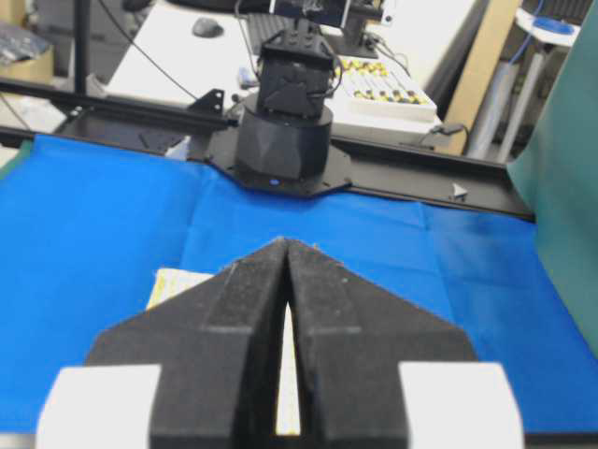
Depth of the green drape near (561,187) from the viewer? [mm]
The green drape near (561,187) has a depth from the camera of 596 mm.
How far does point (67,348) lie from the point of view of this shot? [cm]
Point (67,348) sits 42 cm from the camera.
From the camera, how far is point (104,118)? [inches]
Looking through the camera, point (104,118) is about 30 in away.
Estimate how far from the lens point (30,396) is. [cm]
Point (30,396) sits 38 cm from the camera.
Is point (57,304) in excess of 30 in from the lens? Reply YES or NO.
NO
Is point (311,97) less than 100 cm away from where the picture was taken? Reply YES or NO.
YES
